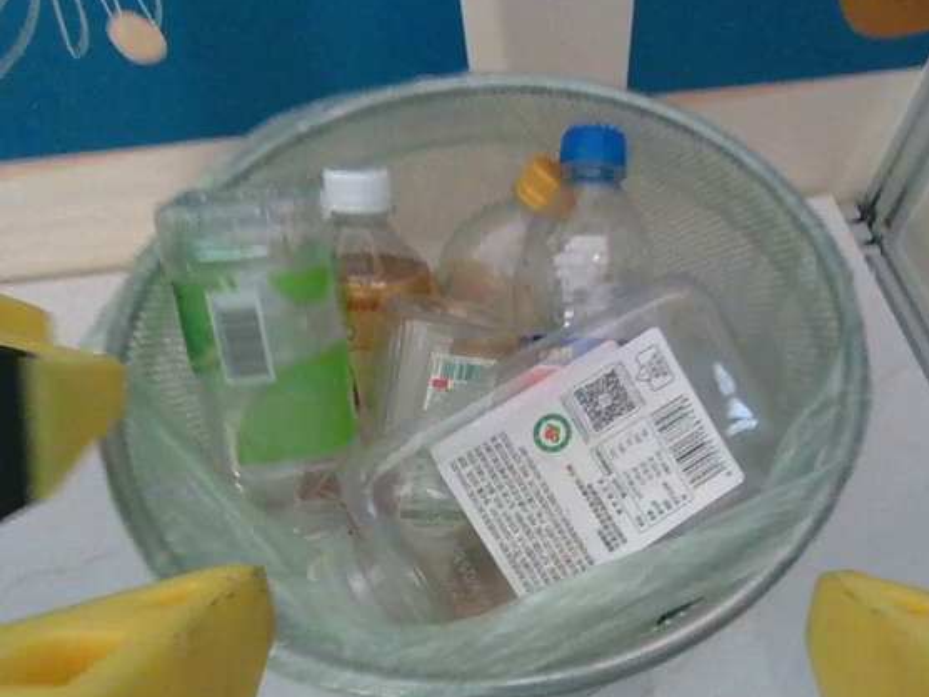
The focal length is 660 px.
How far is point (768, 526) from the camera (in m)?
0.186
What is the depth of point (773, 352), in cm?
27.2
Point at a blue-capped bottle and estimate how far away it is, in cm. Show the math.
Pixel: (587, 249)
Edge pixels: (527, 237), (638, 216)
Apparent span = √((638 − 527)² + (237 − 216)²) = 113 px
Real span ≈ 5.3 cm
Depth = focal length × real span / apparent span = 660 × 5.3 / 113 = 31.0 cm
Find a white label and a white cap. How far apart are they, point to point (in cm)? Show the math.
White label: at (587, 466), depth ≈ 21.4 cm
White cap: at (361, 190), depth ≈ 29.1 cm
Gap in the image plane ≈ 14.5 cm
Depth gap = 29.1 − 21.4 = 7.7 cm
Straight-line distance = √(gap in the image plane² + depth gap²) = √(14.5² + 7.7²) = 16.4 cm
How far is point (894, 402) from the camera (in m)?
0.515
